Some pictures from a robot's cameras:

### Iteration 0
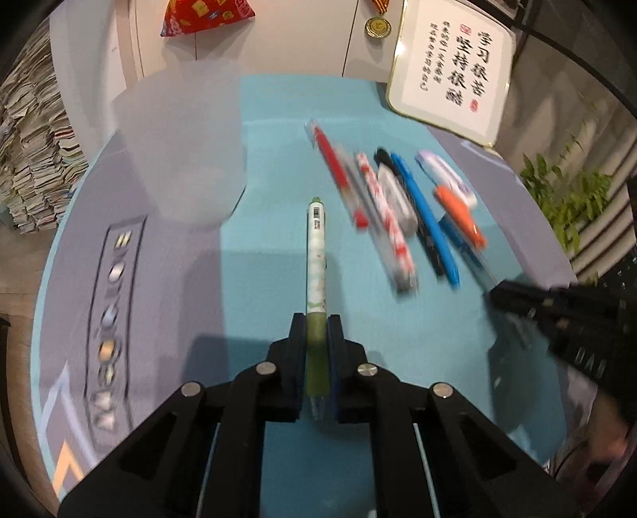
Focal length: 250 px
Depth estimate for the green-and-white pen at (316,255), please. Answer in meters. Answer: 0.143 meters
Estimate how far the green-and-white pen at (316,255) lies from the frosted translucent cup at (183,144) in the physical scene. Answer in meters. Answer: 0.097 meters
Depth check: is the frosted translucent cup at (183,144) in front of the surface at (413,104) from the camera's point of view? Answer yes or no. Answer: yes
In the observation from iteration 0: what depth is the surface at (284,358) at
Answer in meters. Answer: 0.084 meters

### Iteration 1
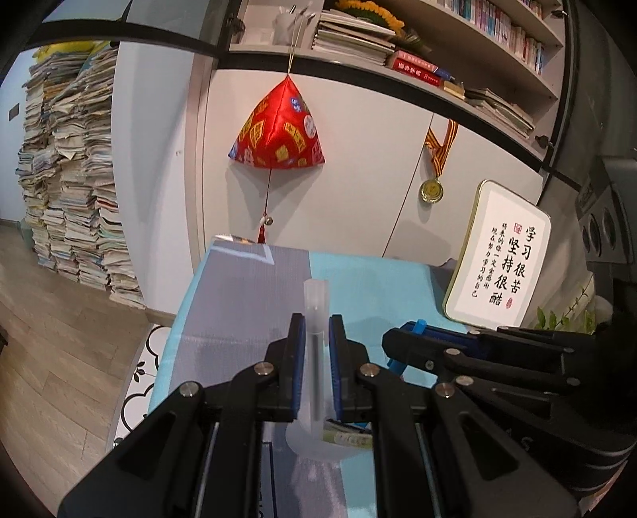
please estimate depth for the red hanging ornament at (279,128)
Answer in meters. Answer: 0.353 meters
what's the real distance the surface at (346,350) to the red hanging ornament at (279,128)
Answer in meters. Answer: 0.371 meters

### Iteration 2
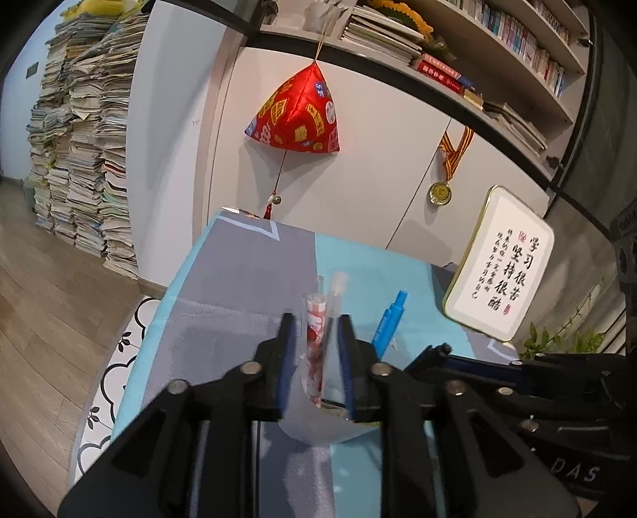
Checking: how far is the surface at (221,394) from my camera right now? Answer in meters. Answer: 0.063 meters
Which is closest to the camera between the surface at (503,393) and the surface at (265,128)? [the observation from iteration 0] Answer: the surface at (503,393)
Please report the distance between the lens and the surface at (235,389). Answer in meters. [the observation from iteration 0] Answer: 0.066 meters
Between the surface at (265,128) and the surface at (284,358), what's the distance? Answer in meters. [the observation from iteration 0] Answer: 0.221 meters
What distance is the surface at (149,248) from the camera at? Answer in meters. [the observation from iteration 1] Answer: 0.570 meters
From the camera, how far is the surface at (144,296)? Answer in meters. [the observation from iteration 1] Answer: 0.686 meters
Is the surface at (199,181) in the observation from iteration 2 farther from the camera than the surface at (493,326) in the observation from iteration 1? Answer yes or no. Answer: yes
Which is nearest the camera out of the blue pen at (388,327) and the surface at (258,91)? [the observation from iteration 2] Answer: the blue pen at (388,327)
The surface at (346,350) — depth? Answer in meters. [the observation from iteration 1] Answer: 0.089 meters
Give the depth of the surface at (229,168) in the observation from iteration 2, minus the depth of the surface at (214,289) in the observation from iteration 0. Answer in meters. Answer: 0.418 meters
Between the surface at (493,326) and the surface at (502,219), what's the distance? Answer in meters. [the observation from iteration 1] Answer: 0.188 meters
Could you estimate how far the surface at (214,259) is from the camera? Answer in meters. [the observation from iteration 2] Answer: 0.299 meters
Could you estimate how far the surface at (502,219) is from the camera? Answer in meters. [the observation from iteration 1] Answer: 0.318 meters
